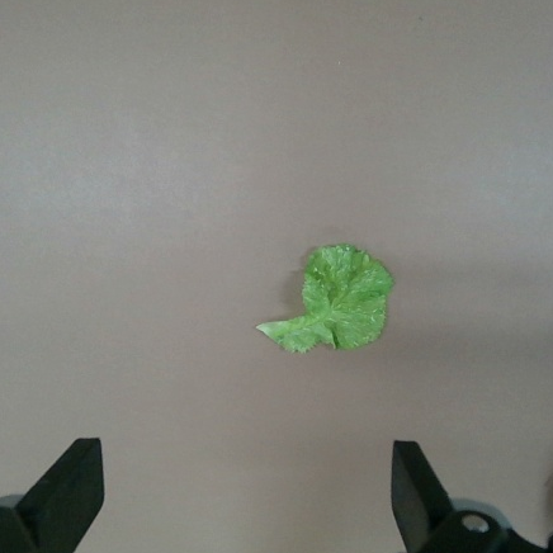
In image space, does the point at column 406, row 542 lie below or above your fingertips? Below.
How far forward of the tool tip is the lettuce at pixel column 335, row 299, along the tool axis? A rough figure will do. 43 cm.
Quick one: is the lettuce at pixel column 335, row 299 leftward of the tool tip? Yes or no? no
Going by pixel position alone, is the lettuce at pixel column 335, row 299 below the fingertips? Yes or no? No.
